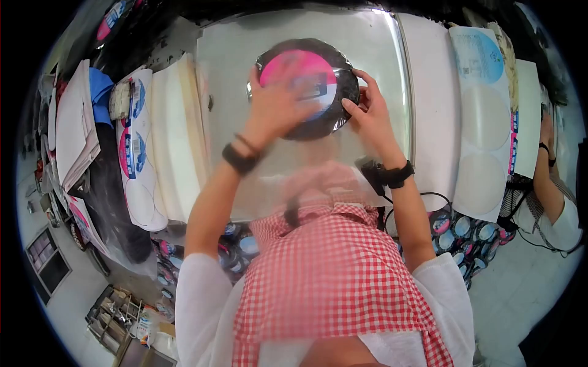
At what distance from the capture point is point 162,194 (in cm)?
42.0

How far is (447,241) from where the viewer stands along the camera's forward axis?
3.424 feet

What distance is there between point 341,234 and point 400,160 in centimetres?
16.1

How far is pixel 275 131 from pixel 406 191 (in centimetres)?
24.4

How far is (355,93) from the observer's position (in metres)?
0.297

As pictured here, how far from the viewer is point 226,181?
0.278 meters

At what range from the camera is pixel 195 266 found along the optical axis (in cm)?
22.1

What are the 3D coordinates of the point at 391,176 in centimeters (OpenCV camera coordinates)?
(15.6, -1.7, 30.6)

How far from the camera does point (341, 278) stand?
0.183 meters

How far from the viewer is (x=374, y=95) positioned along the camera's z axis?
0.270 m

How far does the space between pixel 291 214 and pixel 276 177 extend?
0.194m

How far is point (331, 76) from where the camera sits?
282 mm

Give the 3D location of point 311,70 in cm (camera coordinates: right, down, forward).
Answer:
(1.5, -19.8, 27.6)

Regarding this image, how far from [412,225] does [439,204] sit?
0.171 meters

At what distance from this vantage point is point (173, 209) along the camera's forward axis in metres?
0.433

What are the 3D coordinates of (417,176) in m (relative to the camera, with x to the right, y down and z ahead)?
(0.262, -0.022, 0.376)

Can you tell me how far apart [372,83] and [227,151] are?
0.887 feet
